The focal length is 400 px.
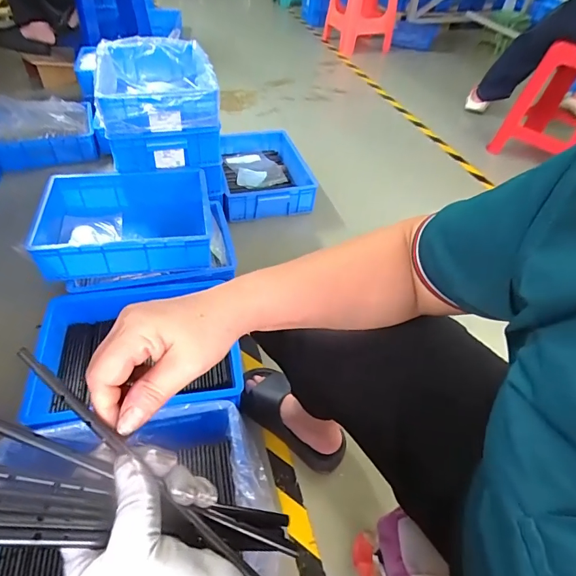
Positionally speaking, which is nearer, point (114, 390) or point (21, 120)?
point (114, 390)

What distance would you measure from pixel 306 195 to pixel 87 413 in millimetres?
1110

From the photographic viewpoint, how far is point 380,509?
735 millimetres

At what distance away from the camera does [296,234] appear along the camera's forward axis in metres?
1.342

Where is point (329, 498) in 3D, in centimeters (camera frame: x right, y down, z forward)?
(7.5, 38.3, 74.1)

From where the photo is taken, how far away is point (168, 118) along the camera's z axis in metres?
1.022

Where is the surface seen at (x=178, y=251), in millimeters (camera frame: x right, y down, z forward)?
(-259, -87, 919)

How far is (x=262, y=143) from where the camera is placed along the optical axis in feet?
5.118

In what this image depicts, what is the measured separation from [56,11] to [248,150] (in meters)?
1.369

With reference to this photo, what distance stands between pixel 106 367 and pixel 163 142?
951 millimetres

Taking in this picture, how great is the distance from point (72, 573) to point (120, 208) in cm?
103.5

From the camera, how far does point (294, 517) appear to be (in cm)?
71.9

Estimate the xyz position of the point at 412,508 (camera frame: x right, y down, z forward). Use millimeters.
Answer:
(135, 240, 450)

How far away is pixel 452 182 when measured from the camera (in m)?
1.680

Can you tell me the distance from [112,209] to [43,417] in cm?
61.2

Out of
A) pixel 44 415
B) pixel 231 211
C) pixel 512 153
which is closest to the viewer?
pixel 44 415

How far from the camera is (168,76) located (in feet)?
4.367

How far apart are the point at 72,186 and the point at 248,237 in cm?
53.1

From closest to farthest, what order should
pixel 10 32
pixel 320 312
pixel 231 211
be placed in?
pixel 320 312 < pixel 231 211 < pixel 10 32

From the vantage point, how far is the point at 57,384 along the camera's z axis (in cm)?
24.6

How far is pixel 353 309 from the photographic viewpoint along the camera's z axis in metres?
0.367

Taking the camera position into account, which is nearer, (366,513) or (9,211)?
(366,513)

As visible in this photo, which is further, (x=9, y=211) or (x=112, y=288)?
(x=9, y=211)
